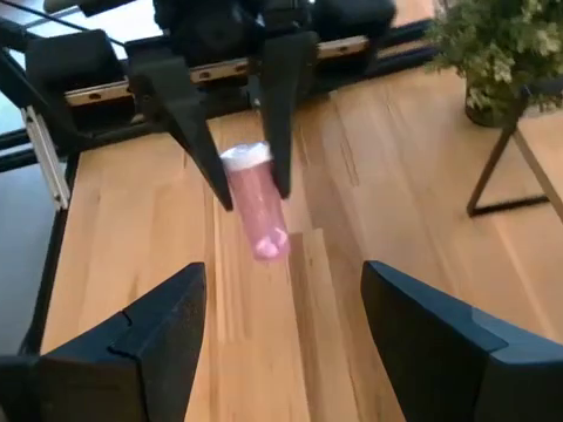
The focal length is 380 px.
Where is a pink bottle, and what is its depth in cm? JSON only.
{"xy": [248, 158], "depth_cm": 18.8}
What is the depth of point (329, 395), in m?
0.357
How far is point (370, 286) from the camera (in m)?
0.101
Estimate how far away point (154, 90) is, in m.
0.183
